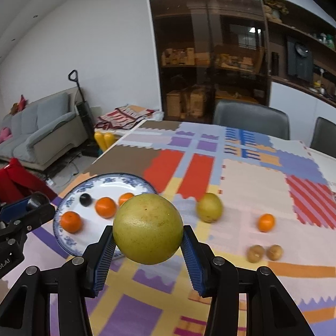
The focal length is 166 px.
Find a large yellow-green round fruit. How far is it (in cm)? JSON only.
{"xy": [148, 228], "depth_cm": 9.3}
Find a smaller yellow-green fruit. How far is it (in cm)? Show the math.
Pixel: (210, 207)
Edges: (199, 218), (220, 198)
Size in pixels = sqrt((220 - 199)^2 + (218 - 198)^2) = 29 px
Physical size: about 4.7 cm
Depth = focal length * physical size / size in pixels = 166 * 4.7 / 29 = 26.9 cm
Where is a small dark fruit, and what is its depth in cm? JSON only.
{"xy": [85, 199], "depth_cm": 31.9}
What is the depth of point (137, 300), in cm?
18.6
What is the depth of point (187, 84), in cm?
112.7
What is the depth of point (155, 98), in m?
1.512
